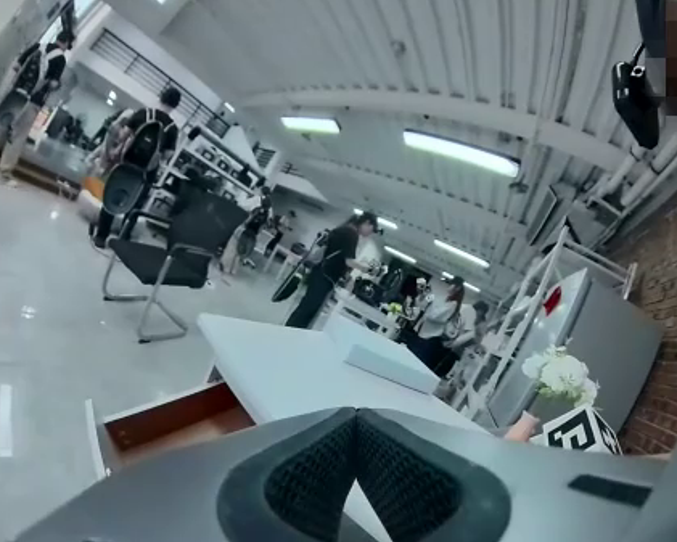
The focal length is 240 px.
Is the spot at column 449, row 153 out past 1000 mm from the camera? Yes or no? Yes
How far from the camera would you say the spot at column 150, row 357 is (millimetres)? 1139 mm.
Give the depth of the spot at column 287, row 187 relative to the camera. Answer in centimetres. Estimated at 530.3 cm.
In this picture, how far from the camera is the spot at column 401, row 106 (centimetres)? Maybe 229.0 cm.
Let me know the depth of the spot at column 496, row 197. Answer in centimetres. 299.0 cm or so.
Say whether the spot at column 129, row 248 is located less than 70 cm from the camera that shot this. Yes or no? No
